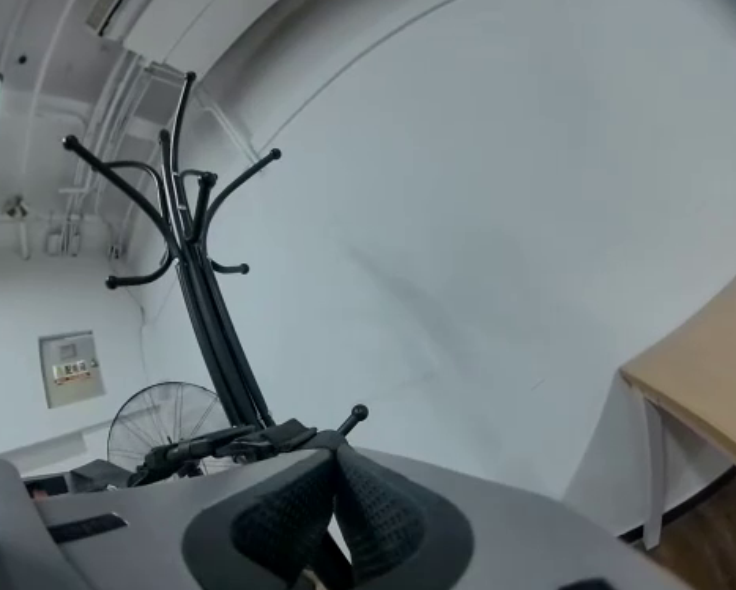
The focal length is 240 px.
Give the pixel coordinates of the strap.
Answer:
[325,489]

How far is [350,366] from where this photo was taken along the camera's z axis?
32.57 inches

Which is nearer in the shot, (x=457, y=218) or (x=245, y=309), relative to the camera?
(x=457, y=218)

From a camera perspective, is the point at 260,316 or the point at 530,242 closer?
the point at 530,242

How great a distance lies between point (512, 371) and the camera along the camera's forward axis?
0.63 m

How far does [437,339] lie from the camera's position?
2.353 ft

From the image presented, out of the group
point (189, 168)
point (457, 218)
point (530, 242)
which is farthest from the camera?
point (189, 168)

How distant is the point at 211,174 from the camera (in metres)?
0.24

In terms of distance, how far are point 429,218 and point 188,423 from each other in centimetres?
139.7

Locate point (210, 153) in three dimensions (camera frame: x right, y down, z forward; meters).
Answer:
(-0.971, -0.954, 1.264)

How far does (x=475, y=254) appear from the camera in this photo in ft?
2.28

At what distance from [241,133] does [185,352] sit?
1444 millimetres

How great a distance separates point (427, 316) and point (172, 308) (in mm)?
1742

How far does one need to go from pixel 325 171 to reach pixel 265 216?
349 mm

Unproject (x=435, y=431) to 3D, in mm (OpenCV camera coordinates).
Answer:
(231, 432, 698)

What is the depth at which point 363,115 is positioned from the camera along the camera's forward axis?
0.86 metres

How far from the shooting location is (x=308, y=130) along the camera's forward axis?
0.96 metres

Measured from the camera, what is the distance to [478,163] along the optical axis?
27.54 inches
